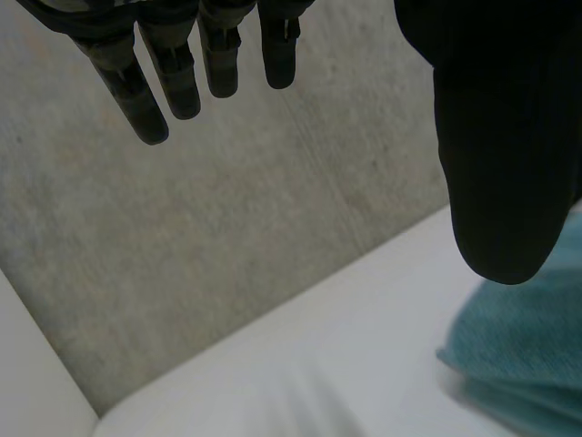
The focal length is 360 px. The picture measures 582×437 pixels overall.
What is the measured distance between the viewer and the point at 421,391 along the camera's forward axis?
0.314m

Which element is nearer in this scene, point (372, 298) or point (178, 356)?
point (372, 298)

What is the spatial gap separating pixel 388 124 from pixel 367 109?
0.172ft

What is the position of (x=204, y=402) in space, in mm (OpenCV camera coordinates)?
(-118, 243, 476)

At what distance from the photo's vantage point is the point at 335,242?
70.2 centimetres

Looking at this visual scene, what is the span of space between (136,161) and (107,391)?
16.08 inches

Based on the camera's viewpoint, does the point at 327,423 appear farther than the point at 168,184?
No

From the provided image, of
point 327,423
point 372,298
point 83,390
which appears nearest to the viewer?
point 327,423

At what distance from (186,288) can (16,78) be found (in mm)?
442

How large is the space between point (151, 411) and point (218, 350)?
0.137 m

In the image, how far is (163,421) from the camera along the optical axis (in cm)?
48.2

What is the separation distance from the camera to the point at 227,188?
0.654 m

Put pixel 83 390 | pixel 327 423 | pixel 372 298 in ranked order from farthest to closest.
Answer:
pixel 83 390
pixel 372 298
pixel 327 423

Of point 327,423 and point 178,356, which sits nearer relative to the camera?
point 327,423

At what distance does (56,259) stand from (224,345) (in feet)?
1.047

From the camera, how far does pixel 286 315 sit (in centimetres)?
62.2

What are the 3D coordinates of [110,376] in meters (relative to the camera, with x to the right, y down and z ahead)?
(-0.320, 0.273, 0.624)

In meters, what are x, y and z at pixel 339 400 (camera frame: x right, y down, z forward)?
(0.048, 0.179, 0.356)

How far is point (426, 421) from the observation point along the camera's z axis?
0.927 ft

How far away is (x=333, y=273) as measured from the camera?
0.702 meters

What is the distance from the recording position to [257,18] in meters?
0.655

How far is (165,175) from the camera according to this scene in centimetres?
63.0

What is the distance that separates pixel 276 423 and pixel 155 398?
295 mm
